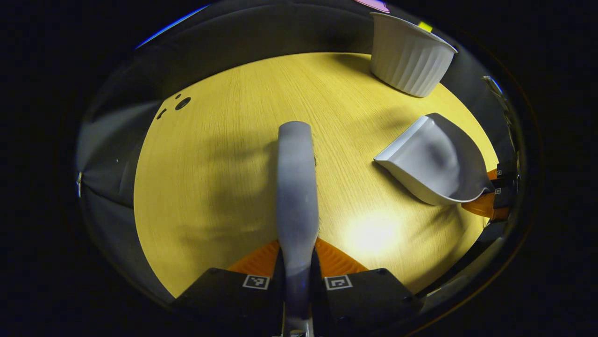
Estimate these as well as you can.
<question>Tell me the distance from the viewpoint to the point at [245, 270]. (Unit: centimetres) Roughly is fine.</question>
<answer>about 6 centimetres</answer>
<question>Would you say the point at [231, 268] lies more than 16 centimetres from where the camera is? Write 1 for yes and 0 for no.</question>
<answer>0</answer>
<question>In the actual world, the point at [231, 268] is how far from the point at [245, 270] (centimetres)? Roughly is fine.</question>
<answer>about 1 centimetre</answer>
